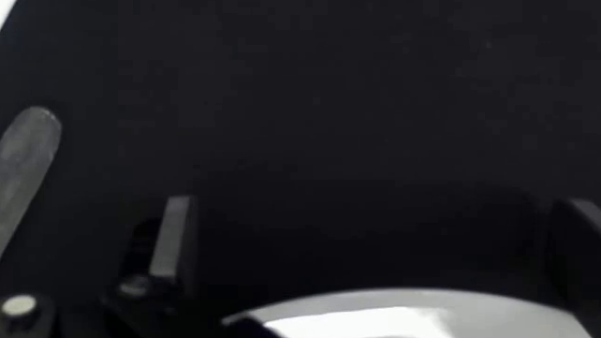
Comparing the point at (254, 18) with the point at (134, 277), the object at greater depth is the point at (254, 18).
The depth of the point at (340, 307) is 6.4 in.
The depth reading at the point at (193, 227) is 5.8 in.
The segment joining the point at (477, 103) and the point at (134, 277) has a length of 3.6 in.
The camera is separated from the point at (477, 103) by 6.3 in.
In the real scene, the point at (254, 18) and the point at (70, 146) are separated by 2.1 in, point to point.
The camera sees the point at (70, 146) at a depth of 6.0 in.
